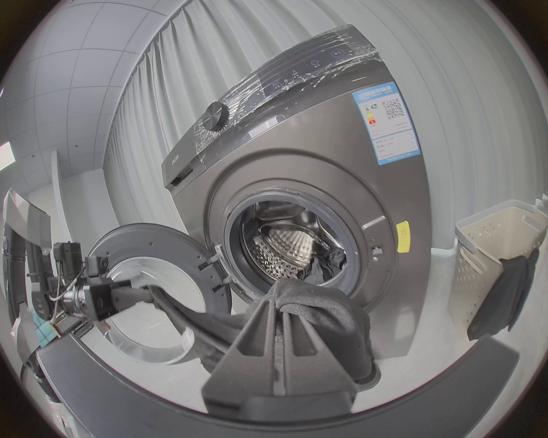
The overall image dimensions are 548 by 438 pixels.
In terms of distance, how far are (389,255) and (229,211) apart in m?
0.33

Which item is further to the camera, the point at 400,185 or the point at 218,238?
the point at 218,238

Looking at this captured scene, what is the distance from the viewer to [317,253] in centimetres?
61.3

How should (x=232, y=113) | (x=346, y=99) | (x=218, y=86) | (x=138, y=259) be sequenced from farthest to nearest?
1. (x=218, y=86)
2. (x=138, y=259)
3. (x=232, y=113)
4. (x=346, y=99)

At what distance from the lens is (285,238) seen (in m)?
0.67

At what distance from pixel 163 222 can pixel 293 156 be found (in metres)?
1.76

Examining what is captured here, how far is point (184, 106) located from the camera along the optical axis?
0.88 m

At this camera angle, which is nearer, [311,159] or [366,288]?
[311,159]

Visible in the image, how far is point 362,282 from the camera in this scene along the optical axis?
261 mm

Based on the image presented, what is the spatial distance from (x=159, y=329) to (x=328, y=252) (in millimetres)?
648

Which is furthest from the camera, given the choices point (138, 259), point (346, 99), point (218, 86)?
point (218, 86)

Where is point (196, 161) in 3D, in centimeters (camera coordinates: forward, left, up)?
(31.4, 18.0, 13.3)

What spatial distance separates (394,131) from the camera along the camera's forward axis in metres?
0.15

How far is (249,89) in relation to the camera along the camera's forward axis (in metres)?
0.21

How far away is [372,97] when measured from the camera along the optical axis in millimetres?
148

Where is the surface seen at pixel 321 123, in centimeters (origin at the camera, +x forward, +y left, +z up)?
(19.3, -6.9, 14.0)

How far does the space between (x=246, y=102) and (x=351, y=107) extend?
0.17 meters

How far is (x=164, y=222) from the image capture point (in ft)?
4.74

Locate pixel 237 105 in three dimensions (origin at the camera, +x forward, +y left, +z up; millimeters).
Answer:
(229, 67, 205)

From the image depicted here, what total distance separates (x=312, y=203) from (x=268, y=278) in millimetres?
310

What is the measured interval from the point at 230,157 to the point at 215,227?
0.20 metres

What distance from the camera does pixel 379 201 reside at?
0.20 metres

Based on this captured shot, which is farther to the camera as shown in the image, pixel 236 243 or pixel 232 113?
pixel 236 243
